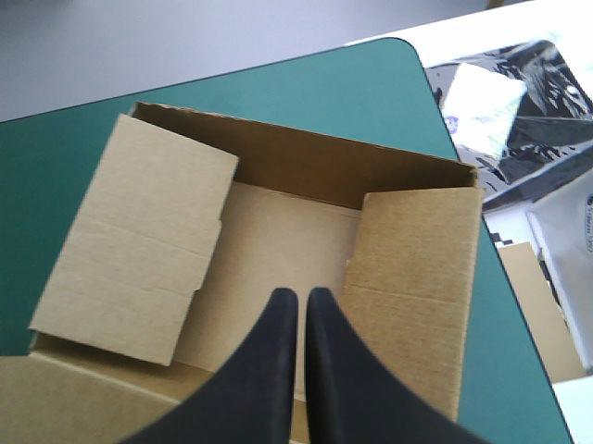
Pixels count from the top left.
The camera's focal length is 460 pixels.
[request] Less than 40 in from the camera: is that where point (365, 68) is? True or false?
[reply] true
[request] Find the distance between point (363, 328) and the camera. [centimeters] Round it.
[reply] 30 cm
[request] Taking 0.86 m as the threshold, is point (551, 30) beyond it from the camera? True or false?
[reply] false
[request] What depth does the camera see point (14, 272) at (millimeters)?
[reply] 458 mm
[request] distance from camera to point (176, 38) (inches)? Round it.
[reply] 34 in
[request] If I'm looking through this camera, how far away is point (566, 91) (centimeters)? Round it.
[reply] 64 cm
